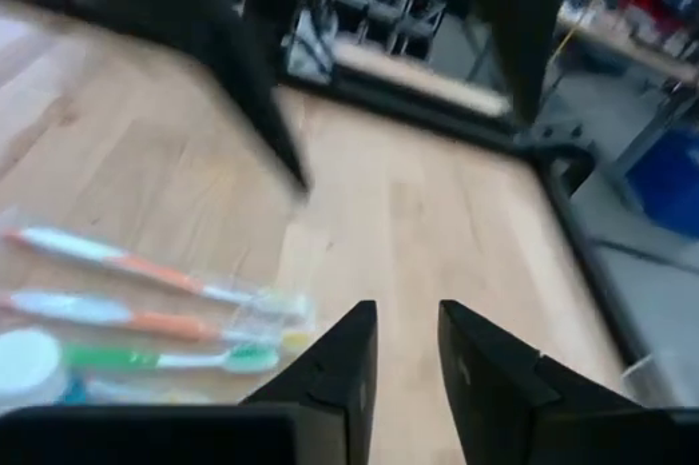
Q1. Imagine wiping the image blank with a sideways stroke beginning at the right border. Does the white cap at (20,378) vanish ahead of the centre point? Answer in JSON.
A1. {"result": "no"}

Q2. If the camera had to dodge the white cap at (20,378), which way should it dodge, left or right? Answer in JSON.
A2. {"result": "right"}

